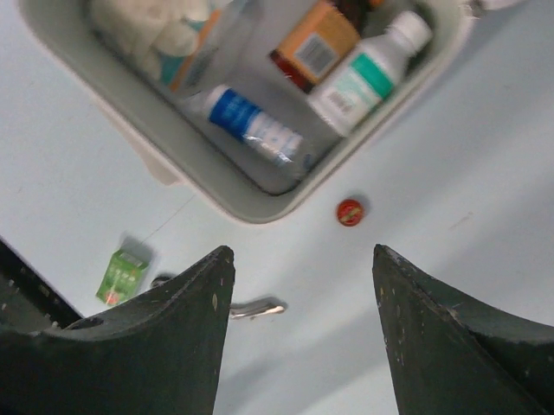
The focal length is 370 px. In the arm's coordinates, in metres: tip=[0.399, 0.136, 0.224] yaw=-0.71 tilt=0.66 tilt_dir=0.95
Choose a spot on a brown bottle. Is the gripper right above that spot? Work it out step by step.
Brown bottle: pixel (323, 38)
Where the gripper would land: (316, 192)
Error right in the image ≈ 0.003 m
Error up in the image ≈ 0.111 m
Image right, in the arm's axes = (cos(yaw), sin(yaw)) = (cos(-0.71), sin(-0.71)) = (0.758, -0.652)
Image up, in the arm's axes = (-sin(yaw), cos(yaw)) = (0.652, 0.758)
Move = error right × image right + error up × image up = 0.003 × (0.758, -0.652) + 0.111 × (0.652, 0.758) = (0.075, 0.082) m
Target = tip + move = (0.399, 0.136) + (0.075, 0.082) = (0.474, 0.218) m
Length of the move = √(0.075² + 0.082²) = 0.111 m
Lined up (within 0.02 m)? 0.111 ≥ 0.02, so no
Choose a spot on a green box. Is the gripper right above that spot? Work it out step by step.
Green box: pixel (126, 267)
Where the gripper would land: (316, 192)
Error right in the image ≈ -0.198 m
Error up in the image ≈ -0.095 m
Image right, in the arm's axes = (cos(yaw), sin(yaw)) = (cos(-0.71), sin(-0.71)) = (0.758, -0.652)
Image up, in the arm's axes = (-sin(yaw), cos(yaw)) = (0.652, 0.758)
Move = error right × image right + error up × image up = -0.198 × (0.758, -0.652) + (-0.095) × (0.652, 0.758) = (-0.212, 0.057) m
Target = tip + move = (0.399, 0.136) + (-0.212, 0.057) = (0.187, 0.193) m
Length of the move = √((-0.212)² + 0.057²) = 0.220 m
Lined up (within 0.02 m)? 0.220 ≥ 0.02, so no
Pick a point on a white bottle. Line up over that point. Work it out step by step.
White bottle: pixel (366, 77)
Where the gripper would land: (316, 192)
Error right in the image ≈ 0.037 m
Error up in the image ≈ 0.083 m
Image right, in the arm's axes = (cos(yaw), sin(yaw)) = (cos(-0.71), sin(-0.71)) = (0.758, -0.652)
Image up, in the arm's axes = (-sin(yaw), cos(yaw)) = (0.652, 0.758)
Move = error right × image right + error up × image up = 0.037 × (0.758, -0.652) + 0.083 × (0.652, 0.758) = (0.082, 0.039) m
Target = tip + move = (0.399, 0.136) + (0.082, 0.039) = (0.481, 0.175) m
Length of the move = √(0.082² + 0.039²) = 0.091 m
Lined up before moving (within 0.02 m)? 0.091 ≥ 0.02, so no
